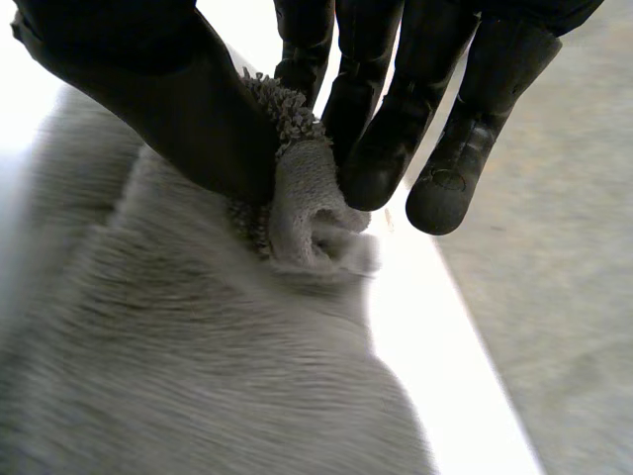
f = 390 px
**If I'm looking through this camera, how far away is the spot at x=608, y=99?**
Around 598 millimeters.

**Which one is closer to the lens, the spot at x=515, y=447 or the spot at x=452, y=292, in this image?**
The spot at x=515, y=447 is in front.

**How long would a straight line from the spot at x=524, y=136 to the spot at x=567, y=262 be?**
I'd say 230 millimeters.

